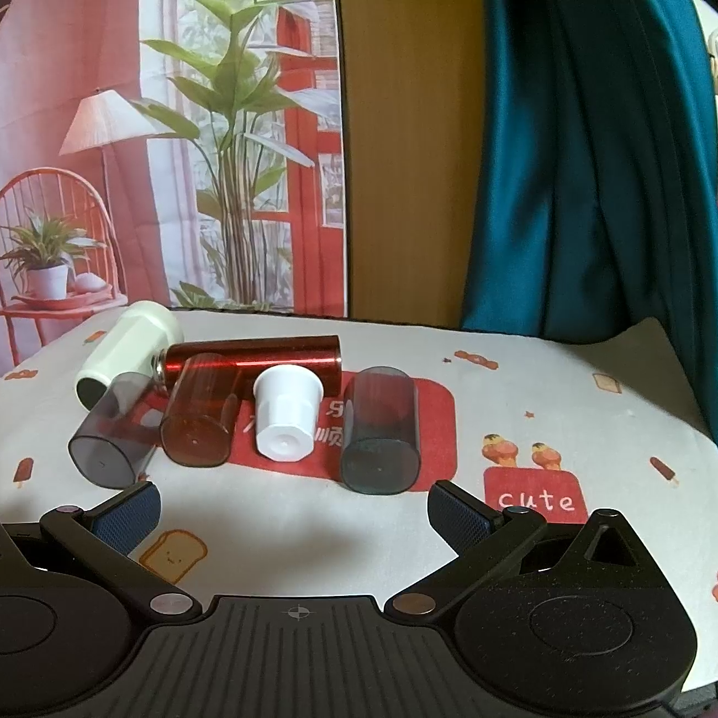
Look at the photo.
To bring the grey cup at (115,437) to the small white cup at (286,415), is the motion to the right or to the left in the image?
right

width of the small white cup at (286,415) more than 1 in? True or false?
true

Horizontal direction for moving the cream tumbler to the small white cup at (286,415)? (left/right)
right

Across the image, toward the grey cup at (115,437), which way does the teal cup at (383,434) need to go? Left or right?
left

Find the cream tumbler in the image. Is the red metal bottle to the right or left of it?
right

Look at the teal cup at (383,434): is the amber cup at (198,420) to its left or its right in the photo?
left

